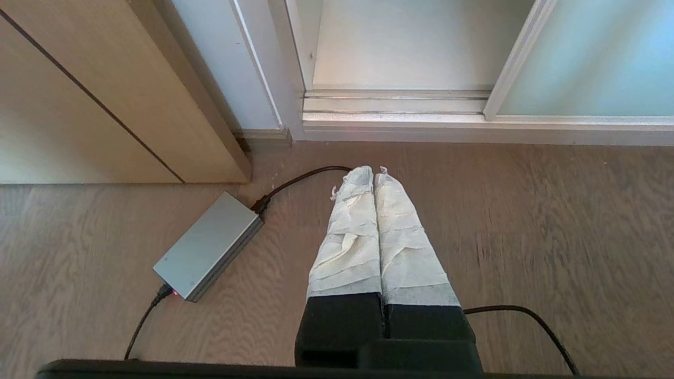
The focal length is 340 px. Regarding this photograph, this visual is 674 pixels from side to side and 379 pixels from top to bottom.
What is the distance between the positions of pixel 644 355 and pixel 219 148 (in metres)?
0.875

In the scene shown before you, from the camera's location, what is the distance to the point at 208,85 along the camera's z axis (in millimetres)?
649

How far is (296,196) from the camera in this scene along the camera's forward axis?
2.621 feet

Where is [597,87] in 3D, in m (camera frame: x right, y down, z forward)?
(0.512, -0.211, 0.672)

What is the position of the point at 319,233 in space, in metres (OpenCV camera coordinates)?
(-0.039, 0.085, 0.753)

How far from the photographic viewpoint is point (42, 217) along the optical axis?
0.815 metres

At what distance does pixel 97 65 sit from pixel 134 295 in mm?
484

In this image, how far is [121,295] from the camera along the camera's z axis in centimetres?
72.9

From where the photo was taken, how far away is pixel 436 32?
88.8 cm

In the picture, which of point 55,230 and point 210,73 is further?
point 55,230

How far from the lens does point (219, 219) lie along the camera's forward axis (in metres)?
0.729

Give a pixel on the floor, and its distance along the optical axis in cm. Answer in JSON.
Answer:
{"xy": [553, 221], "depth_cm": 74.3}

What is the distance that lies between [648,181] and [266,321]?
89.3cm

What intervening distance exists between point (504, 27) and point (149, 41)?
84.1 centimetres

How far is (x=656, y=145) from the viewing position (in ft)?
2.628

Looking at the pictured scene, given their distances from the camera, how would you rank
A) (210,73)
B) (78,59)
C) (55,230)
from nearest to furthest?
(78,59), (210,73), (55,230)

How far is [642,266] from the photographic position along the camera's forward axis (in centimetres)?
69.4

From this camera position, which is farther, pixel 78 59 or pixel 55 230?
pixel 55 230
